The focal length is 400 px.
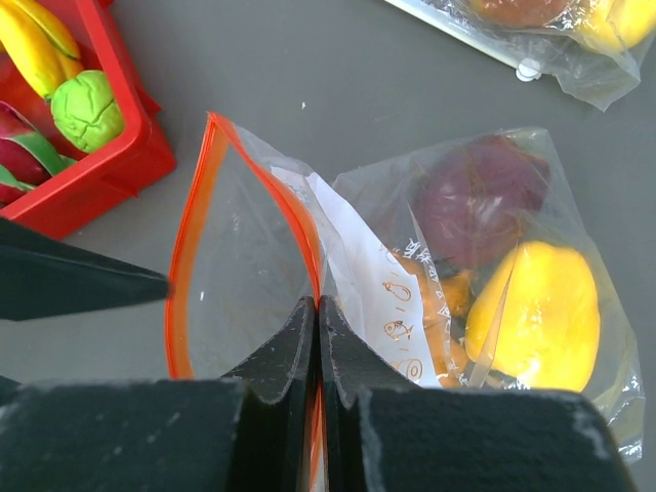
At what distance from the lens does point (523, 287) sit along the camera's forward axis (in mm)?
230

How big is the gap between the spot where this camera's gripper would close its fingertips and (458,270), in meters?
0.149

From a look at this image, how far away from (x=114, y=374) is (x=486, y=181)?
340mm

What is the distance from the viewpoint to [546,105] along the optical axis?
310 mm

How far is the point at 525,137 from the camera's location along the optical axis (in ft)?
1.002

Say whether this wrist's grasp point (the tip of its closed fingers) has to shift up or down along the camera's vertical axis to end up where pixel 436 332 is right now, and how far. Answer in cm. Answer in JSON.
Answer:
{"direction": "down", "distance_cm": 3.1}

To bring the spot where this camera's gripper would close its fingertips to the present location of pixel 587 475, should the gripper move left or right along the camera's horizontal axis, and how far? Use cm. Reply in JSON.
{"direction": "right", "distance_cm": 2.3}

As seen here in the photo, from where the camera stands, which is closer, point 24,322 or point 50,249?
point 50,249

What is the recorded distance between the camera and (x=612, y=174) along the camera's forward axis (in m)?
0.290

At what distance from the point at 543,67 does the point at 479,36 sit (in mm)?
55

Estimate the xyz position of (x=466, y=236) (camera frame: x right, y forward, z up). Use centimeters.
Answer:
(9.4, 27.2, 0.9)

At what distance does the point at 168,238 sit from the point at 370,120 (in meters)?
0.203

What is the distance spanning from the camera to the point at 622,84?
267mm

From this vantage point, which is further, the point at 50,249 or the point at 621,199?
the point at 621,199

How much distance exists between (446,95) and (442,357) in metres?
0.210

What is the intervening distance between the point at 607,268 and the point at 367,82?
0.235 metres

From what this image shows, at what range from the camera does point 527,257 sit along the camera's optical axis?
23.7 cm

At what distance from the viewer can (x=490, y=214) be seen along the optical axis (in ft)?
0.891

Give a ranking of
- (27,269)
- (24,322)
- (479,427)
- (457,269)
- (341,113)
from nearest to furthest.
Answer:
(479,427) < (27,269) < (457,269) < (341,113) < (24,322)

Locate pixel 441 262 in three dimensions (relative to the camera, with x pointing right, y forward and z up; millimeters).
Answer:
(77, 273, -9)

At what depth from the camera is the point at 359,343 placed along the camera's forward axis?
98 mm

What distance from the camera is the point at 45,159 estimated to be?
13.25 inches

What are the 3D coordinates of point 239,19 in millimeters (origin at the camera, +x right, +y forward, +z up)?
(-85, 382, 220)

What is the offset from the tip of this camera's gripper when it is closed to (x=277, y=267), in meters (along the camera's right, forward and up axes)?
(-0.037, 0.178, 0.006)

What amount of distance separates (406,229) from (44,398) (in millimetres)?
276

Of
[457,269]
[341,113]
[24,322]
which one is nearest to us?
[457,269]

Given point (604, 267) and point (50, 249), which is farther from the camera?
point (604, 267)
